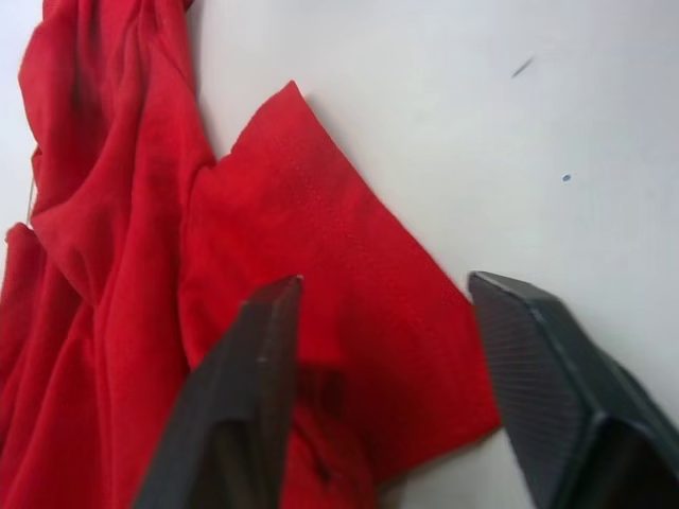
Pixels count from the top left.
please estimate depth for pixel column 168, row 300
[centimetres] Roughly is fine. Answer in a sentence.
Seen from the camera, pixel column 168, row 300 lies at a depth of 14 centimetres.
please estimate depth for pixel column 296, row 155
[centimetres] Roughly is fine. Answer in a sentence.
Seen from the camera, pixel column 296, row 155 lies at a depth of 14 centimetres.
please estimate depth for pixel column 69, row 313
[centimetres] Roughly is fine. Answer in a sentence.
Seen from the camera, pixel column 69, row 313 lies at a depth of 17 centimetres.
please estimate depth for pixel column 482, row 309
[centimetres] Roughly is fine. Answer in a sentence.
Seen from the camera, pixel column 482, row 309 lies at a depth of 8 centimetres.
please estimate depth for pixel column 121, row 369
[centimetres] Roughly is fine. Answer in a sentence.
Seen from the camera, pixel column 121, row 369 lies at a depth of 13 centimetres.
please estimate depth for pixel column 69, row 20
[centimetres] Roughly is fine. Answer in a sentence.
Seen from the camera, pixel column 69, row 20 lies at a depth of 22 centimetres.
